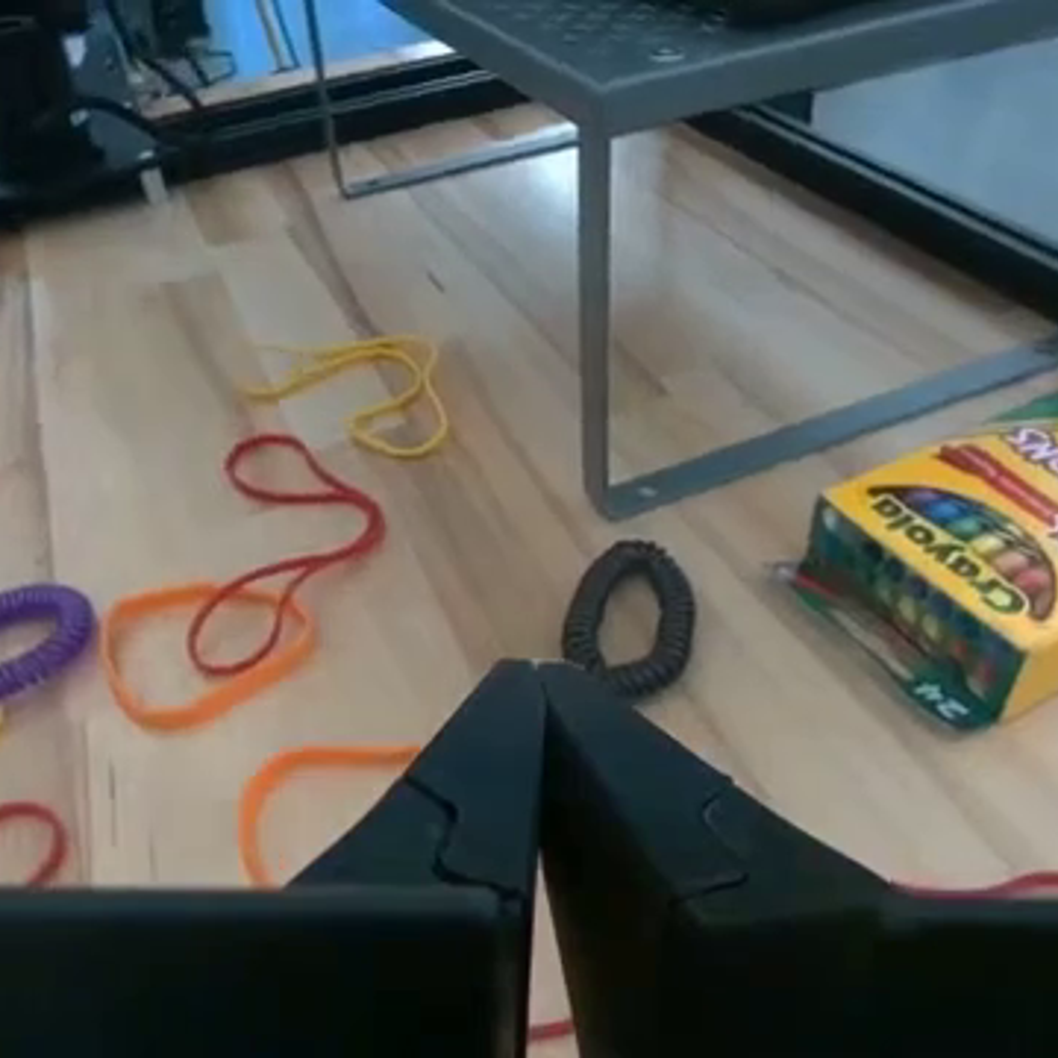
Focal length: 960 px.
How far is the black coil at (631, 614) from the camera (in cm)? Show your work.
Actual size ≈ 3.8 cm
Endpoints: (579, 581), (690, 653)
Apparent size = √((690 - 579)² + (653 - 581)²) = 132 px
Depth = focal length · actual size / apparent size = 960 · 3.8 / 132 = 27.6 cm
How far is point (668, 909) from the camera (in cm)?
6.1
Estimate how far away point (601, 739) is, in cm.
8.2
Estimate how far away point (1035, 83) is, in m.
2.856
